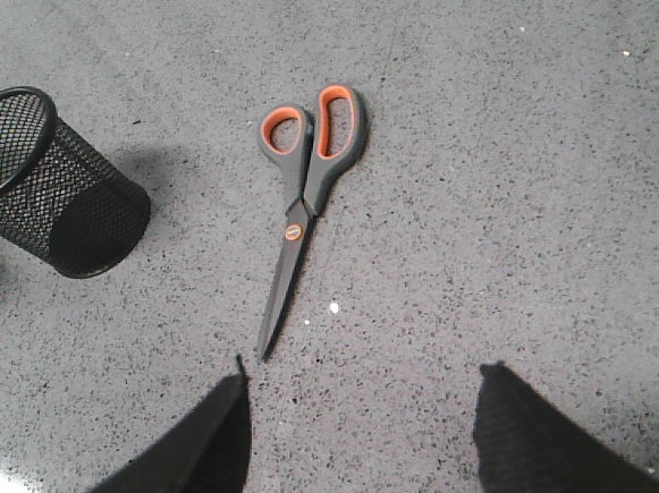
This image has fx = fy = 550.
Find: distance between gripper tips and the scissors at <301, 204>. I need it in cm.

24.7 centimeters

